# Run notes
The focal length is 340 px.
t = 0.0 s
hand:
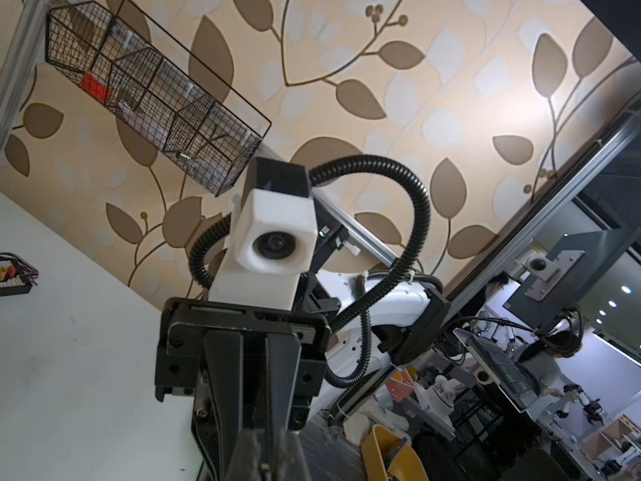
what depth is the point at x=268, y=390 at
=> ~15.3 centimetres
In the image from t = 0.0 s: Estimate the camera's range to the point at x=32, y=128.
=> ~67.9 centimetres
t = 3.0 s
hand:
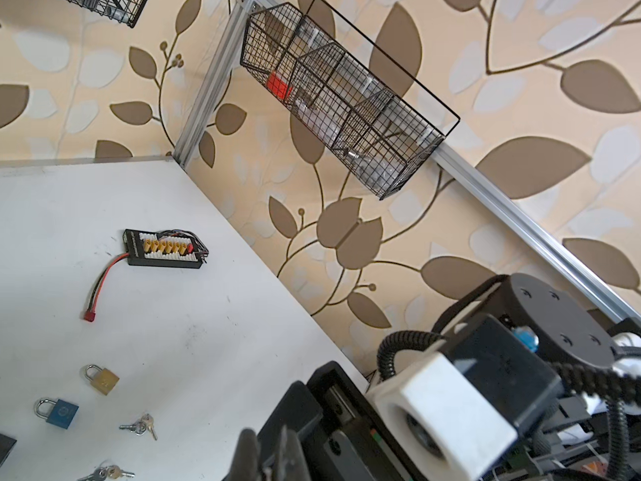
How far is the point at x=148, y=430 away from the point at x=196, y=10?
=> ~71.2 centimetres
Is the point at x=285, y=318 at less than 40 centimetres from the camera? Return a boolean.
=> false
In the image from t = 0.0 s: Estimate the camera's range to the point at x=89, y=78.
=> ~52.7 centimetres
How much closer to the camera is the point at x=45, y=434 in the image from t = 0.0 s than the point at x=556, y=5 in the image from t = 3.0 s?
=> 19.9 centimetres
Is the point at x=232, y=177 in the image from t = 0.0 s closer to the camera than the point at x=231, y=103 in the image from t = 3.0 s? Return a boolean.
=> true
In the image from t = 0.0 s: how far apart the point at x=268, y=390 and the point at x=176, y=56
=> ~70.0 centimetres
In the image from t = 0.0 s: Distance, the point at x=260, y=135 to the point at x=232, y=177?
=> ~10.3 centimetres
